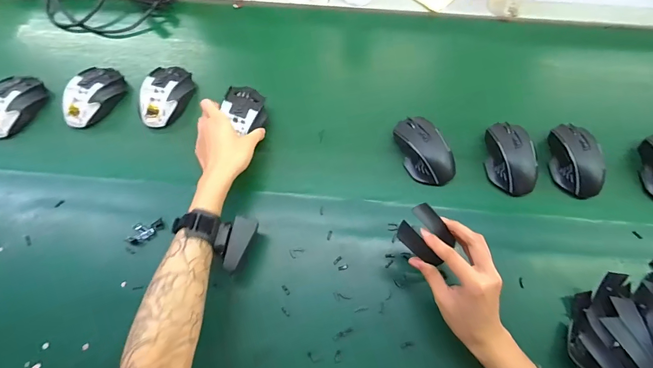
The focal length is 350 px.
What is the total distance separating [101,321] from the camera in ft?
1.52

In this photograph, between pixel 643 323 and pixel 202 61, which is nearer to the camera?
pixel 643 323

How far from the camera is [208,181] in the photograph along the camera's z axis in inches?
18.07

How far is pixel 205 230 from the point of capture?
42.0 centimetres

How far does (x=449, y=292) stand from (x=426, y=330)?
0.08 m

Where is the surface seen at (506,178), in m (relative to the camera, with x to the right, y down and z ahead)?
(0.269, -0.008, 0.517)

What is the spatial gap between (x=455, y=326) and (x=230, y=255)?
276 millimetres

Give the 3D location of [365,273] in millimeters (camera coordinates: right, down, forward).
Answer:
(53, 121, 478)

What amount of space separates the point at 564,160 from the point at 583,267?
15.5 centimetres

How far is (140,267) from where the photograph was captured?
1.612 feet

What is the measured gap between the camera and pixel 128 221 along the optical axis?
51.6 cm

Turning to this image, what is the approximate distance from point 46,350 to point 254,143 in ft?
1.20

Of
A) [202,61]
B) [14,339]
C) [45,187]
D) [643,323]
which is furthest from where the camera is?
[202,61]

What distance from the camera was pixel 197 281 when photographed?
400 mm

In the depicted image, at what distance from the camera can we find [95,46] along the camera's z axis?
2.163 ft

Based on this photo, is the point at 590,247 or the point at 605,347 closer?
the point at 605,347

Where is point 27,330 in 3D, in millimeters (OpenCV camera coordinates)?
(-380, 186, 464)

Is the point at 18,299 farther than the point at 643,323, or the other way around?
the point at 18,299

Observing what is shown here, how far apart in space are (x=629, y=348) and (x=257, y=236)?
46.8cm

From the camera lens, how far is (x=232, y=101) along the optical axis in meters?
0.53

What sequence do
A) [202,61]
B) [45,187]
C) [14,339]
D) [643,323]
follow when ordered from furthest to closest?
[202,61] → [45,187] → [14,339] → [643,323]

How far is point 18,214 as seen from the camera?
532 millimetres

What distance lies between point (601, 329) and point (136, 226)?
0.62m
